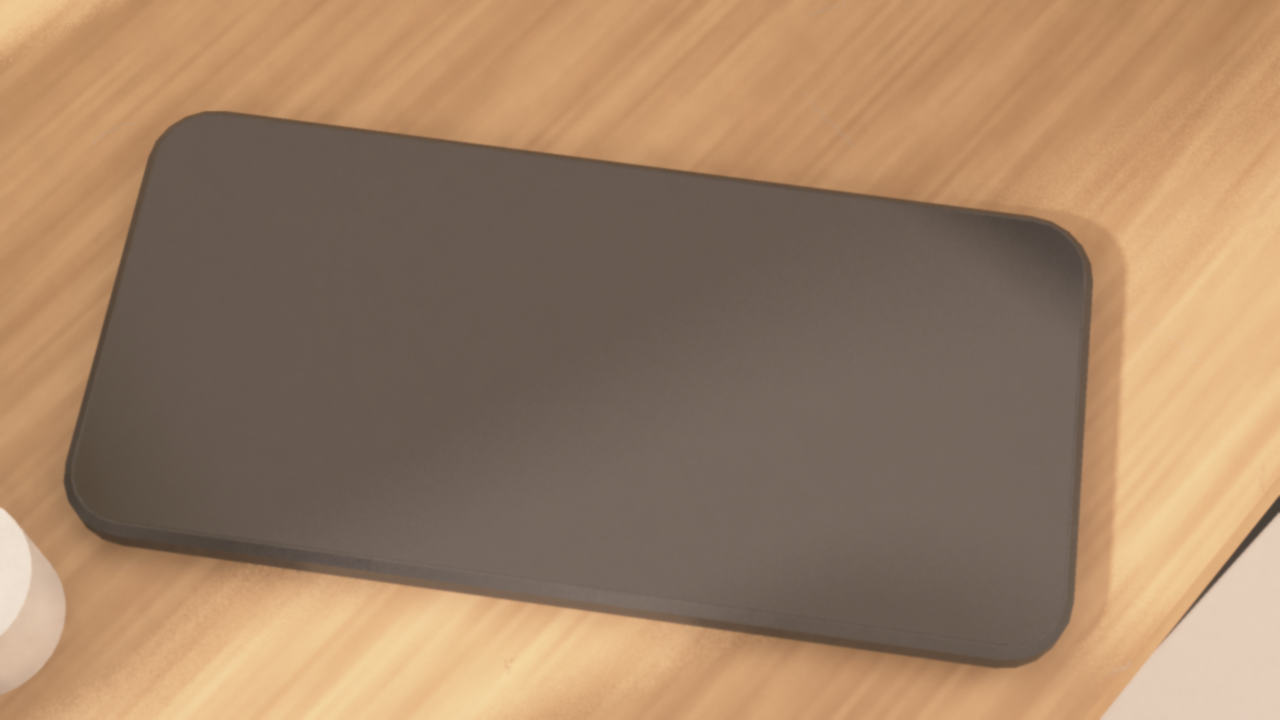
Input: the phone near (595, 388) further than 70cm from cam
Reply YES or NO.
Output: NO
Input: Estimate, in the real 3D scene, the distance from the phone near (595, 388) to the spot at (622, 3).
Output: 8.0cm or so.
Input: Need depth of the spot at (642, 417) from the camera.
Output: 33.0cm.
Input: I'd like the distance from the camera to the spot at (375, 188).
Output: That's 34.6cm.
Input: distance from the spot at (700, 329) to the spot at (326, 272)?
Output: The distance is about 6.3cm.
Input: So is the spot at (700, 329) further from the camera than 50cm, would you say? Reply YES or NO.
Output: NO
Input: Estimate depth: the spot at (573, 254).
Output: Around 34.2cm.
